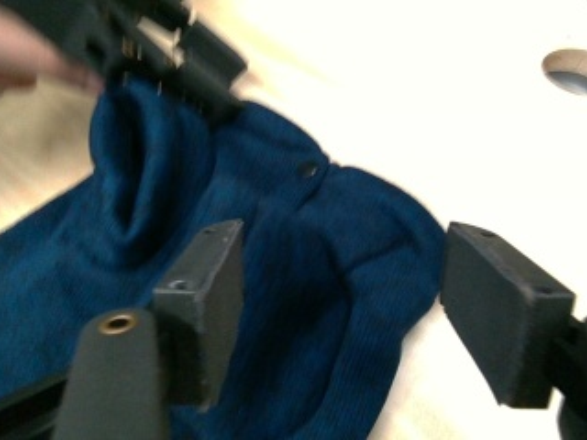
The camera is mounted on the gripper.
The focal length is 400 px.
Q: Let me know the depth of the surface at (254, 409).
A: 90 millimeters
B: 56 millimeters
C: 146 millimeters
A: C: 146 millimeters
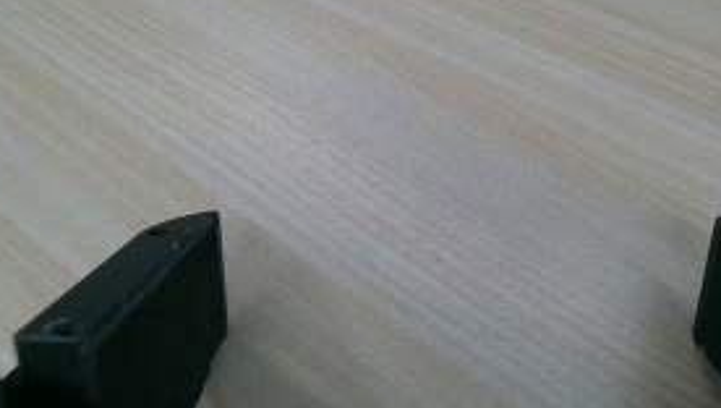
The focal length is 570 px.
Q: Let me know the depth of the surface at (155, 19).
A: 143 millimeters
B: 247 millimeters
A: A: 143 millimeters
